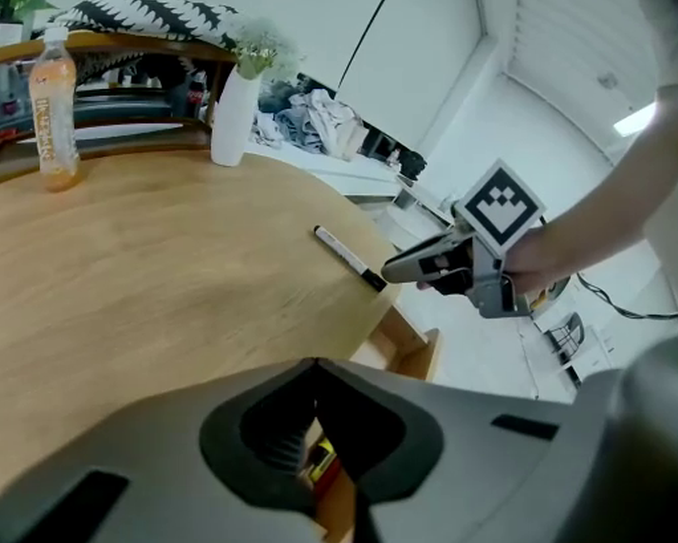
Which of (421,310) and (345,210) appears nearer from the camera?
(345,210)

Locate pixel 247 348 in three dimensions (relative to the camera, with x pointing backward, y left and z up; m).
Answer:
(-0.157, 0.078, -0.068)

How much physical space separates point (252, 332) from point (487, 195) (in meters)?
0.253

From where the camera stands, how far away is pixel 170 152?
0.294 meters

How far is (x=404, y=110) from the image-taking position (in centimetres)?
155.4

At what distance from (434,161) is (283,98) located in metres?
2.426

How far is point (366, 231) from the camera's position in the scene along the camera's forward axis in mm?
433

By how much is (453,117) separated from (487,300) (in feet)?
9.434

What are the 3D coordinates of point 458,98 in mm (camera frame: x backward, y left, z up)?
(-1810, -1517, 2048)

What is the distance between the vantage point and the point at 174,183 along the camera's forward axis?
24.1cm

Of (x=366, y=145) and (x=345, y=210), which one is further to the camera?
(x=366, y=145)

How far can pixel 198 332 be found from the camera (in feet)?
0.465

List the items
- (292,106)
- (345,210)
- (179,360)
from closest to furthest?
1. (179,360)
2. (345,210)
3. (292,106)

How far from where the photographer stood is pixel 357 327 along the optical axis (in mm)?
238

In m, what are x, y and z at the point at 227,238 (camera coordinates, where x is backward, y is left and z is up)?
(-0.227, 0.140, 0.042)

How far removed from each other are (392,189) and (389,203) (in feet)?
0.754

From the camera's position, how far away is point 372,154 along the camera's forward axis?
1896 millimetres

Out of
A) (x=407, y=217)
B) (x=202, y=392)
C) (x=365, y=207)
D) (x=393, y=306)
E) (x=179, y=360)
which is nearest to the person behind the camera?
(x=202, y=392)

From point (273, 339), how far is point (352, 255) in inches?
7.08

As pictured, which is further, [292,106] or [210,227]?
[292,106]

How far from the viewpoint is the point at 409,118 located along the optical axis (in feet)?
5.607

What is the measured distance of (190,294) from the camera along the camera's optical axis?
0.159m

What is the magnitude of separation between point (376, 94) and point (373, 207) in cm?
108.2
